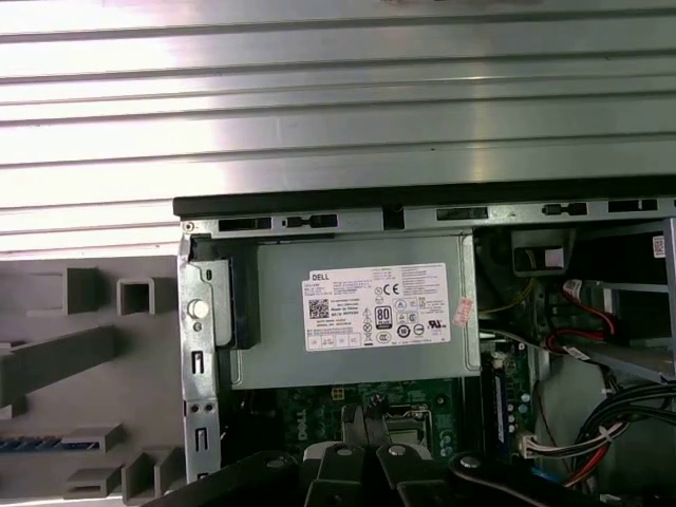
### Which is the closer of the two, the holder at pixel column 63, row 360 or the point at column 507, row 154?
The holder at pixel column 63, row 360

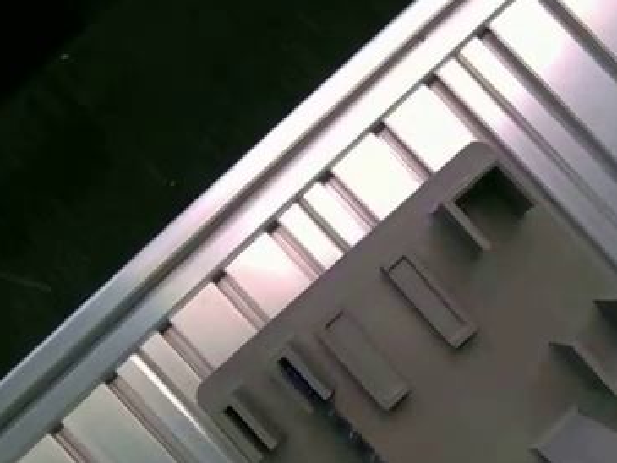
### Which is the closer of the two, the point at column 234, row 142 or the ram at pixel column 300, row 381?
The ram at pixel column 300, row 381

